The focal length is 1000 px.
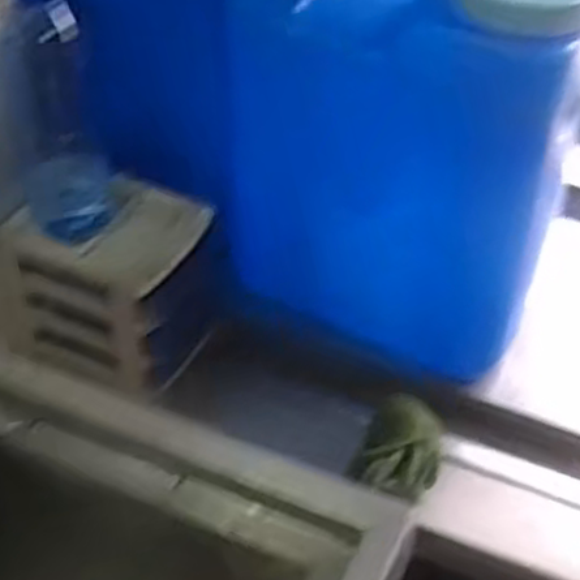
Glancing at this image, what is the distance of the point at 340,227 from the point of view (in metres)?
1.018

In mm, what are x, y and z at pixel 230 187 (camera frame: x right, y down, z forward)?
(-62, -110, 1081)

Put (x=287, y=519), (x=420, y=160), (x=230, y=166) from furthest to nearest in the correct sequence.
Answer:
(x=230, y=166), (x=420, y=160), (x=287, y=519)

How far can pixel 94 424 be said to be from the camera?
28.54 inches

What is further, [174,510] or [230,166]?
[230,166]

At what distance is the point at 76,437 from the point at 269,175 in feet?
1.247

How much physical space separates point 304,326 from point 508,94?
33.4 centimetres

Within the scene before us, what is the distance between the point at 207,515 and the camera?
0.699 metres

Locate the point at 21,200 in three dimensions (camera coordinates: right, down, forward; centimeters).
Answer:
(-25.3, -8.5, 98.5)

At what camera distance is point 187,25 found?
103.0 cm

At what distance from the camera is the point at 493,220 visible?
986 millimetres

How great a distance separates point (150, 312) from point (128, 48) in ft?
0.889

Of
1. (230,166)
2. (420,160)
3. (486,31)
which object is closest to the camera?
(486,31)

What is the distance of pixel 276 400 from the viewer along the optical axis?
111.9 centimetres

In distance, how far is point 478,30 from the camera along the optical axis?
2.874 ft

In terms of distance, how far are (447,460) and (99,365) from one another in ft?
1.282

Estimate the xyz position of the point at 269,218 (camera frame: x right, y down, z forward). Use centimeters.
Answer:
(-2.0, -7.3, 103.4)

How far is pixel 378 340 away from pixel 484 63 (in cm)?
32.3

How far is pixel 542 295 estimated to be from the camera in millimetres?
1409

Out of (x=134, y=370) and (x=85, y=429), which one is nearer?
(x=85, y=429)

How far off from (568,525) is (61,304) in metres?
0.552

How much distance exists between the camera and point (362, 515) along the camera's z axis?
646 millimetres

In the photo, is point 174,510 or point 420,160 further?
point 420,160
